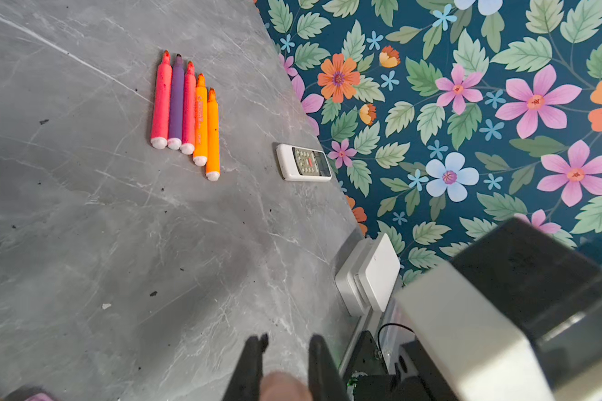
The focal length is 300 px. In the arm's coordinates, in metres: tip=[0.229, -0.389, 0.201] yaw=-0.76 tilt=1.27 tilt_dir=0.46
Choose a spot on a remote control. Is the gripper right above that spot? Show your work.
Remote control: pixel (304, 162)
Spot straight below the gripper: (72, 388)
Offset right in the image ~ 0.220 m
Offset up in the image ~ 0.303 m
Image right, in the arm's axes = (cos(yaw), sin(yaw)) = (cos(-0.76), sin(-0.76)) = (0.725, -0.689)
Image up, in the arm's axes = (-sin(yaw), cos(yaw)) = (0.689, 0.725)
Move = offset right * image right + offset up * image up = 0.220 * (0.725, -0.689) + 0.303 * (0.689, 0.725) = (0.368, 0.068) m
Goal = tip + move = (0.229, -0.389) + (0.368, 0.068) = (0.597, -0.321) m
Length of the move = sqrt(0.368**2 + 0.068**2) = 0.374 m
Lined up (within 0.02 m)? 0.374 >= 0.02, so no
